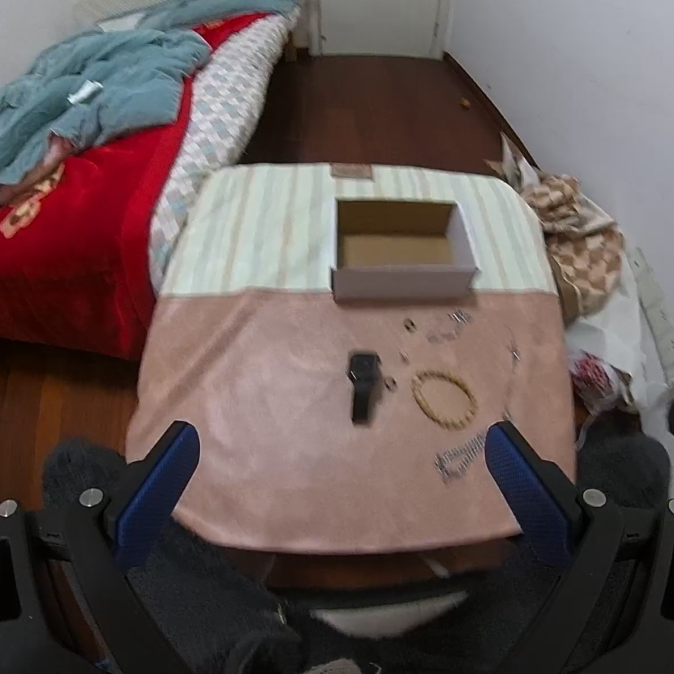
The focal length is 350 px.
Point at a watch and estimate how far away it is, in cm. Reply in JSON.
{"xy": [363, 370], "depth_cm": 36.5}
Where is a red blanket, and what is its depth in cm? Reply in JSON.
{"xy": [54, 270], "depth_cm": 47.8}
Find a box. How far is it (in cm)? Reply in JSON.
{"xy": [398, 249], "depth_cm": 50.1}
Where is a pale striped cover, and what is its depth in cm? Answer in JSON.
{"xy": [259, 227], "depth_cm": 52.2}
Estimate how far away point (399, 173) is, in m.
0.585
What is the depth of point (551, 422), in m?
0.381
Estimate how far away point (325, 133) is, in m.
1.399
